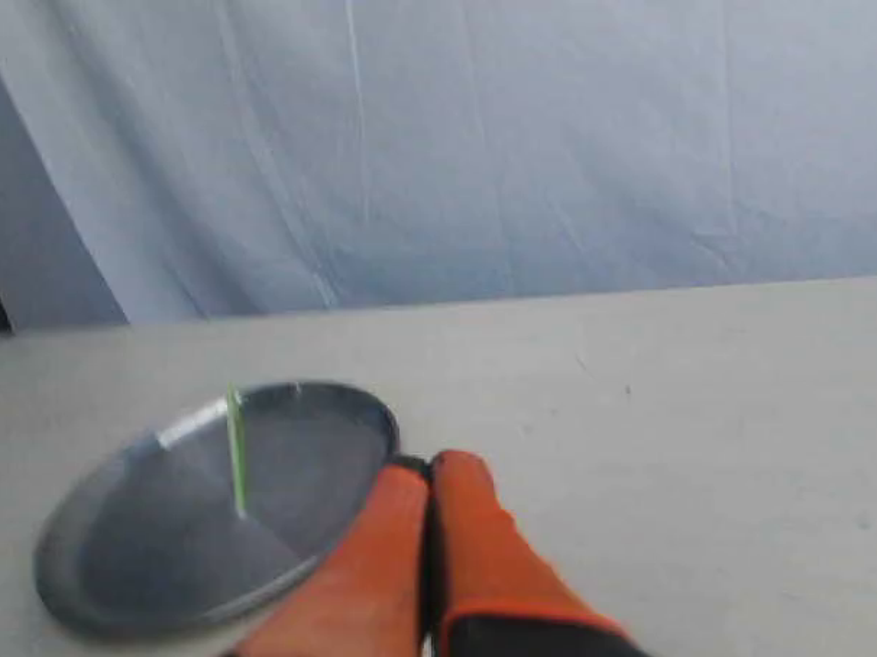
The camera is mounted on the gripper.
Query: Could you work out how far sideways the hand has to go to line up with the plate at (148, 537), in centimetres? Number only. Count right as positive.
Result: -19.3
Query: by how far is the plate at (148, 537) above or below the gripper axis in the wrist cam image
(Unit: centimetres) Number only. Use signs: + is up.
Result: -24.4
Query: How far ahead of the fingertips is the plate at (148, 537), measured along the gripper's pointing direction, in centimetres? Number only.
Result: 31.4
